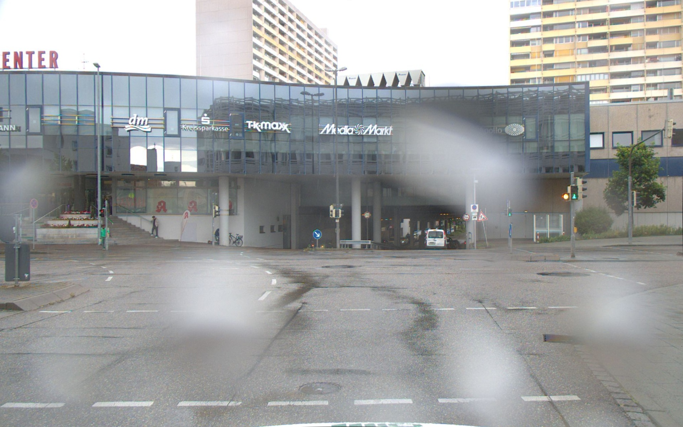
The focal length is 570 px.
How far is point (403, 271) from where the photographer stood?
57.1 feet

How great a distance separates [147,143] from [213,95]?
6010 mm

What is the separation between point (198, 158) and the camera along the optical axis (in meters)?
43.4

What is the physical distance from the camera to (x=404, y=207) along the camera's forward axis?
67.6 meters

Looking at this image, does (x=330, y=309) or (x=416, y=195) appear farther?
(x=416, y=195)

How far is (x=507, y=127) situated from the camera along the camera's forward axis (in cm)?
4702

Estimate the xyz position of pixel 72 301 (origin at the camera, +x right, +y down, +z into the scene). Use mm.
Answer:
(-5033, 1606, 10522)

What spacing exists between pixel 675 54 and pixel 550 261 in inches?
580

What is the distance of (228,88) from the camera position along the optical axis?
44175mm

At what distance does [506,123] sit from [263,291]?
3914 centimetres

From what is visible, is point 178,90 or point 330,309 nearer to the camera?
point 330,309

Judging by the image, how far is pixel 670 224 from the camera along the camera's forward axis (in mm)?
50923

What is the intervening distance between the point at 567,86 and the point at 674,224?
52.8 ft

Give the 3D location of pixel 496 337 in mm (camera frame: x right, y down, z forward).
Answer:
(1872, 1521, 7187)

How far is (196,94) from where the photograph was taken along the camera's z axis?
142 ft

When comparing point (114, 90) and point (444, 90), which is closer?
point (114, 90)

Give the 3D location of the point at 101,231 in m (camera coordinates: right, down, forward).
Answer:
(-17.71, 1.48, 41.37)

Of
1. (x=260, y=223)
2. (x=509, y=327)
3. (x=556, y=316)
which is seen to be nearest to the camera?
(x=509, y=327)

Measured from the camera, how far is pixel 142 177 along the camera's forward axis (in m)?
47.4

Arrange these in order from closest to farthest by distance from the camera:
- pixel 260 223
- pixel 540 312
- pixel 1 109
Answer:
1. pixel 540 312
2. pixel 1 109
3. pixel 260 223

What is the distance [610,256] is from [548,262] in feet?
13.1

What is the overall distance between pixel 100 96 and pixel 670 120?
47.5 meters

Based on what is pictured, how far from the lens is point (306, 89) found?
152 feet
